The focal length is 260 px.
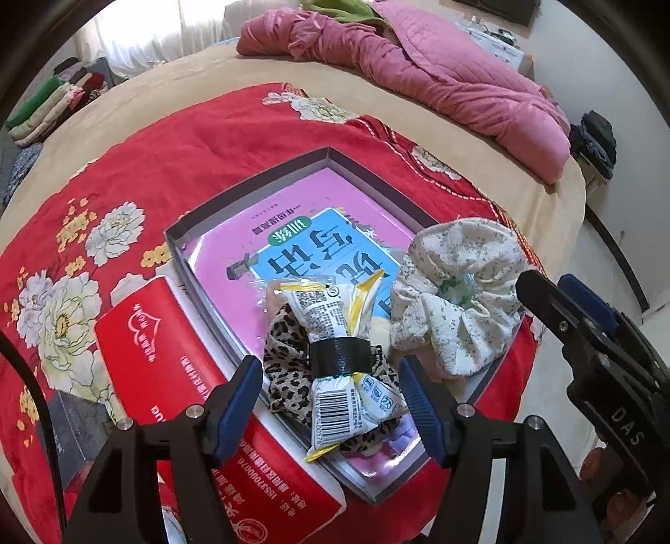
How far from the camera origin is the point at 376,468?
0.163 metres

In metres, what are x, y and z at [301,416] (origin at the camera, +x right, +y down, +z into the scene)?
(-0.019, 0.077, 0.146)

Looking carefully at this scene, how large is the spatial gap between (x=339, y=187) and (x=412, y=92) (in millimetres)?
447

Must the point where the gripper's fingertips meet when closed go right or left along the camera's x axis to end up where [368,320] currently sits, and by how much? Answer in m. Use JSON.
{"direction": "right", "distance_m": 0.022}

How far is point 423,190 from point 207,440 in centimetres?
33.5

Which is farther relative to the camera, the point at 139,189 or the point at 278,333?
the point at 139,189

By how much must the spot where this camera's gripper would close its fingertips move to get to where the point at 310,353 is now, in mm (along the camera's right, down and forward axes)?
(-12, -1, 7)

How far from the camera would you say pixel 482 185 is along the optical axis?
1.128 ft

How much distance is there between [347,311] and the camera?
0.144m

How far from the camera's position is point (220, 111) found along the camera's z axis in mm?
366

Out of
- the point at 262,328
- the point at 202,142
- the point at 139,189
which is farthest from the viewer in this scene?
the point at 202,142

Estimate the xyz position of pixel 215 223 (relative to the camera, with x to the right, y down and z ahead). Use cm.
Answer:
(-12.6, -7.4, 24.9)

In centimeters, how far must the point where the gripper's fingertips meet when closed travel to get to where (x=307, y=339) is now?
3.6

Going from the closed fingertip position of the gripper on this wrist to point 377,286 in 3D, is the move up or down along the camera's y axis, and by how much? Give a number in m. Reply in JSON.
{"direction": "up", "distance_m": 0.039}

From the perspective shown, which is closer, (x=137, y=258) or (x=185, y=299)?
(x=185, y=299)

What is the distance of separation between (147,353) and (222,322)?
9.6cm

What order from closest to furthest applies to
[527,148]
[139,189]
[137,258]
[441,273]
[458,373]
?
[458,373] → [441,273] → [137,258] → [139,189] → [527,148]

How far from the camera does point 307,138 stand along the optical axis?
12.88 inches

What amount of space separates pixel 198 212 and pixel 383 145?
27.1 cm

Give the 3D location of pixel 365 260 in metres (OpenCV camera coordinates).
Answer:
(0.032, -0.032, 0.249)

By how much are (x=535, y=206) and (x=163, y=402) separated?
0.560 metres

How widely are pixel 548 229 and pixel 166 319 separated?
522mm

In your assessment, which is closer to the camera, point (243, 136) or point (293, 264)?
point (293, 264)

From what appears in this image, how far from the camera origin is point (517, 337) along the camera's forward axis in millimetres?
222

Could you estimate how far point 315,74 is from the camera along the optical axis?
1.764 feet

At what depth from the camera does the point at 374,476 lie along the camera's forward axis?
15.9cm

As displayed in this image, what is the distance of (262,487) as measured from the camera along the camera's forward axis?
9.4cm
